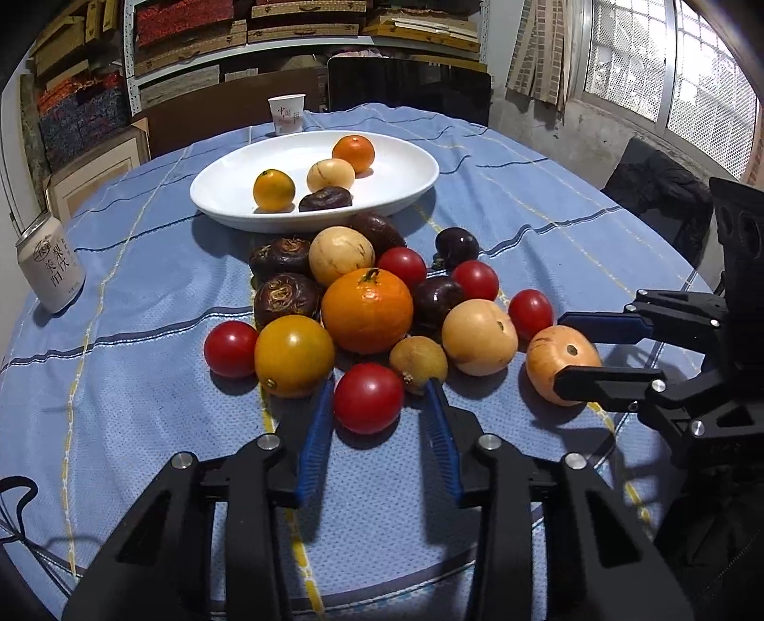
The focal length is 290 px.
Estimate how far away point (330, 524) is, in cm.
9.5
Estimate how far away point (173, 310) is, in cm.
16.9
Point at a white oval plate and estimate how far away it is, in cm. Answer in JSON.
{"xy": [406, 160], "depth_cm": 30.9}
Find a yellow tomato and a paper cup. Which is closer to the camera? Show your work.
Yellow tomato: at (294, 356), depth ≈ 11.8 cm
Paper cup: at (285, 115), depth ≈ 43.8 cm
Depths: 11.8 < 43.8
Answer: yellow tomato
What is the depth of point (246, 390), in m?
0.137
